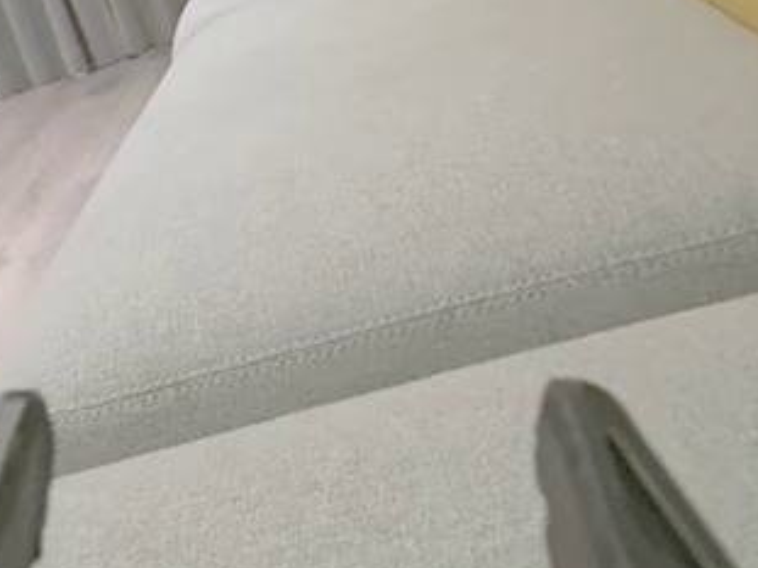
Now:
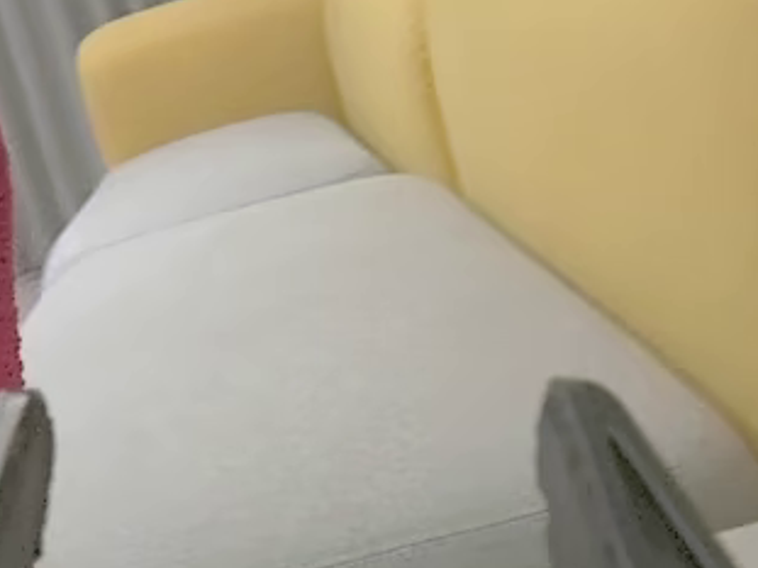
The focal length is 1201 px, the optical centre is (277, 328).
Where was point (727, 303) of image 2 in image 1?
out of view
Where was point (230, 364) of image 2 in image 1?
[379, 107]
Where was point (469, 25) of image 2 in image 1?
out of view
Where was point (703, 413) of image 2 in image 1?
out of view
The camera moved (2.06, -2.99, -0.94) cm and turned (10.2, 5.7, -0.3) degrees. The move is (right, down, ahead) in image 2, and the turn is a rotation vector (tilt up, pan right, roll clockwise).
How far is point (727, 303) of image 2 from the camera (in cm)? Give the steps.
Match in image 1: out of view, so can't triangulate
Depth by eye ≈ 68.4 cm
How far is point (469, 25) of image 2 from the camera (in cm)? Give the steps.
Match in image 1: out of view, so can't triangulate
Depth by eye ≈ 128.8 cm
